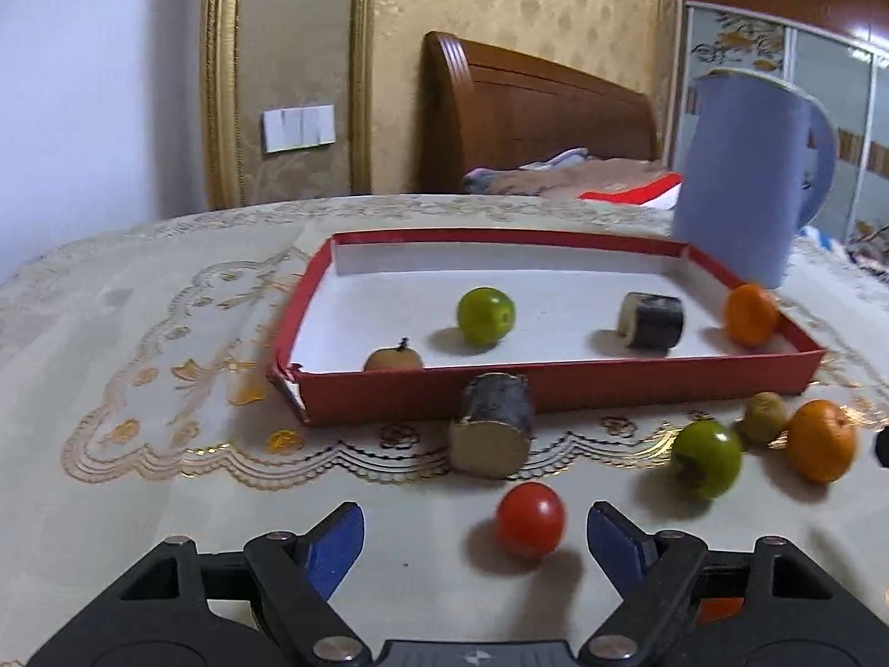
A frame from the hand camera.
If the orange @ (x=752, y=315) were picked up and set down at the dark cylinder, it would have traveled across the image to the left.
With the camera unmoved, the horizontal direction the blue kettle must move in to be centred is left.
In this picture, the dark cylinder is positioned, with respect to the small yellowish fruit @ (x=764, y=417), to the left.
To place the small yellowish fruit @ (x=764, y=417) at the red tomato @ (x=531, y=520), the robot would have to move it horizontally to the left in the image.
